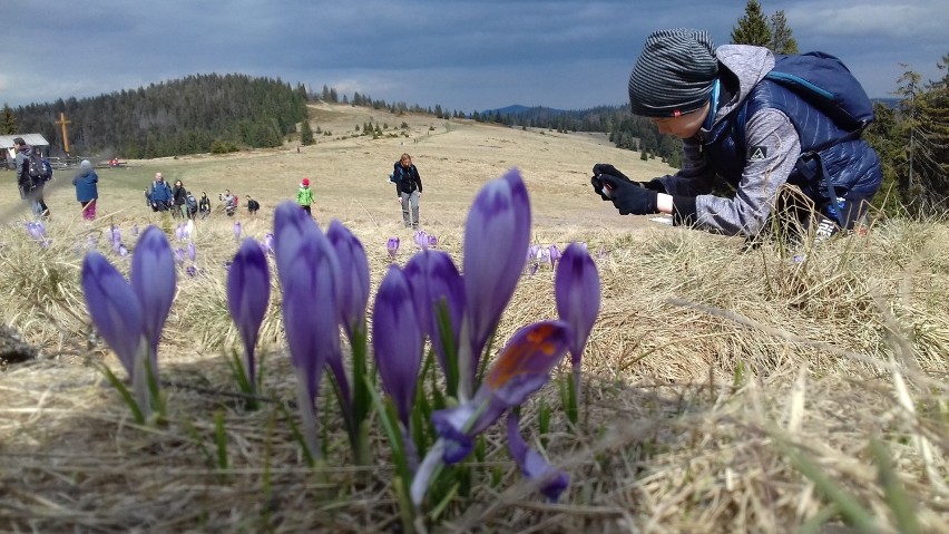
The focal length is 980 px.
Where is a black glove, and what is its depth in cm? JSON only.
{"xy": [630, 196], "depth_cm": 212.5}
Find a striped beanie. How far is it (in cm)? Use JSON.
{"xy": [673, 74], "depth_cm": 205.6}
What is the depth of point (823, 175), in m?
2.183
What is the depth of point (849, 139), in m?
2.231
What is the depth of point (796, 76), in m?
2.208
